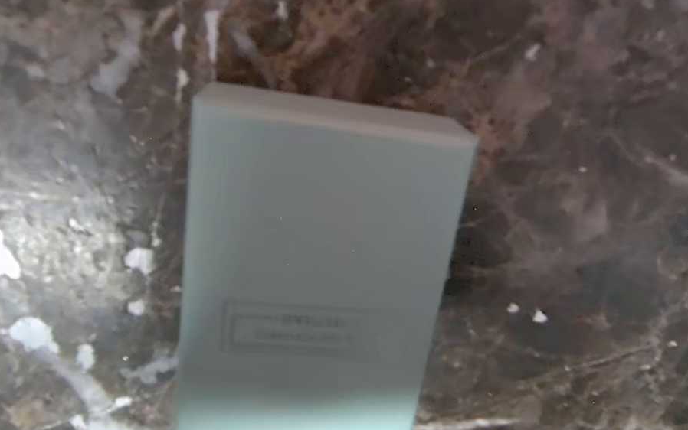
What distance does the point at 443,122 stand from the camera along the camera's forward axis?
0.333ft

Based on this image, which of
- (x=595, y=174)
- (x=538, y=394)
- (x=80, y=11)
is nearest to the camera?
(x=80, y=11)

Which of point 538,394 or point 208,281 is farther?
point 538,394

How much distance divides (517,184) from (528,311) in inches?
1.29

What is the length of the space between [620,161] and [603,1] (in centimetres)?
3.5

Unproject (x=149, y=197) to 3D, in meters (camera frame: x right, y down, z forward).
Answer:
(-0.039, -0.004, 0.108)

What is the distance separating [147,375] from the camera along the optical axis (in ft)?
0.405

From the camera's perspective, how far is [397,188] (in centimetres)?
9.6

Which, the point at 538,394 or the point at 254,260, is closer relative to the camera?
the point at 254,260

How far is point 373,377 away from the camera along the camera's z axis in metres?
0.110

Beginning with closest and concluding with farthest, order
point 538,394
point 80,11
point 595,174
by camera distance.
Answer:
point 80,11 → point 595,174 → point 538,394

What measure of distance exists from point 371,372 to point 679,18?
98 millimetres

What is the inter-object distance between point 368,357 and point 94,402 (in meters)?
0.065

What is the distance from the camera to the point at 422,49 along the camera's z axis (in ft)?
0.337

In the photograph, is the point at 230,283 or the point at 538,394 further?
the point at 538,394

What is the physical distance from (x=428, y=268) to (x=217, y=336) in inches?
1.67

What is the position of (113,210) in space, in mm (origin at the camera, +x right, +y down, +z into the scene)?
(-46, -1, 108)

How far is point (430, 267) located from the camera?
102 millimetres

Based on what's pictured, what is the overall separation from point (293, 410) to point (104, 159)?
0.198 ft

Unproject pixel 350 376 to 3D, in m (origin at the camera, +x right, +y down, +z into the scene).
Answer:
(0.002, 0.031, 0.109)

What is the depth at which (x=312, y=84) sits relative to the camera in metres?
0.103

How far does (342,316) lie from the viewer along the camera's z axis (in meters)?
0.104

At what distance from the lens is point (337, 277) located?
101 mm
